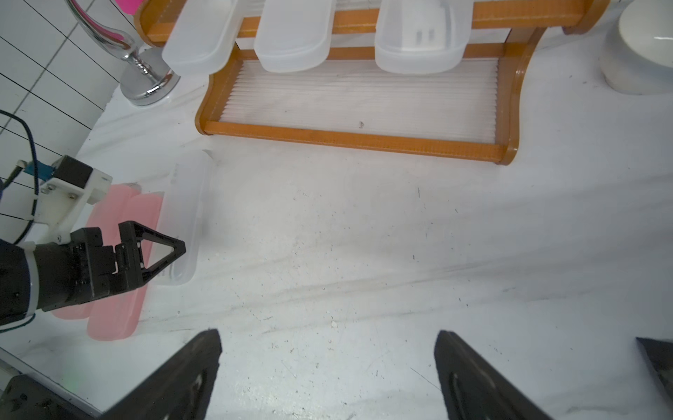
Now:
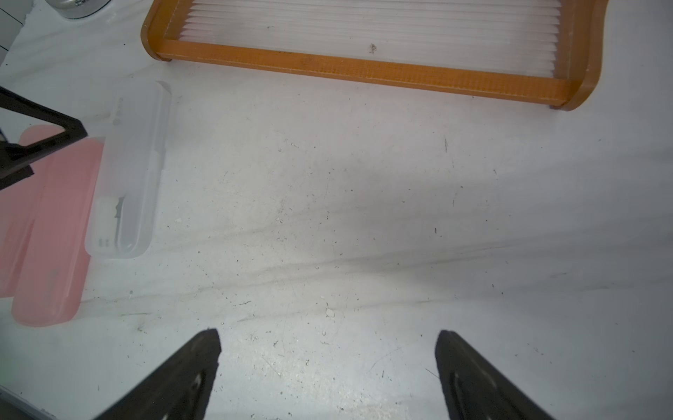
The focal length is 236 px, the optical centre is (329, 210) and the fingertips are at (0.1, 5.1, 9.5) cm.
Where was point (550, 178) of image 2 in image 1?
[497, 215]
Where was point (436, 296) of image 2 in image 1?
[416, 309]
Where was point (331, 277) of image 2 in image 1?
[335, 295]
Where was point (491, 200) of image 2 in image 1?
[454, 232]
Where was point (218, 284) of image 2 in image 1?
[247, 304]
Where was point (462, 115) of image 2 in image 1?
[430, 170]
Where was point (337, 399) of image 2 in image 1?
[341, 395]
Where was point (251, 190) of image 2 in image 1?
[272, 230]
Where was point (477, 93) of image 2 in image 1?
[438, 155]
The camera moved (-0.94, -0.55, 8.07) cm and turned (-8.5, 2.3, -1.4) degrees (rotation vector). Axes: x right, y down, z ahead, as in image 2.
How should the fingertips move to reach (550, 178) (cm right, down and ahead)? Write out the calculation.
In image 1: (497, 215)
Lens distortion: small
Corrected for the turn = (497, 215) rotated by (8.5, -2.3, 1.4) degrees = (484, 184)
Disparity in x = 484 - 550 = -66 px
Pixels from centre = 484 - 329 = 155 px
Depth = (focal length × move right - pixels from centre × move ahead) / disparity = (236 × (-0.94) - 155 × 8.07) / (-66) = (-221.84 - 1250.85) / (-66) = -1472.69 / (-66) = 22.3 cm
Right of the camera ≈ 21.0 cm
Down from the camera ≈ -2.8 cm
Offset = (right, down, depth) - fingertips = (21.0, -2.8, 22.3) - (0.1, 5.1, 9.5) = (20.9, -7.9, 12.8) cm
Between the fingers? no
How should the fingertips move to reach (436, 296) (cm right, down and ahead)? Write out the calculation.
In image 1: (416, 309)
Lens distortion: small
Corrected for the turn = (416, 309) rotated by (8.5, -2.3, 1.4) degrees = (400, 271)
Disparity in x = 400 - 436 = -36 px
Pixels from centre = 400 - 329 = 71 px
Depth = (focal length × move right - pixels from centre × move ahead) / disparity = (236 × (-0.94) - 71 × 8.07) / (-36) = (-221.84 - 572.97) / (-36) = -794.81 / (-36) = 22.1 cm
Right of the camera ≈ 10.1 cm
Down from the camera ≈ 7.6 cm
Offset = (right, down, depth) - fingertips = (10.1, 7.6, 22.1) - (0.1, 5.1, 9.5) = (10.0, 2.5, 12.6) cm
Between the fingers? no
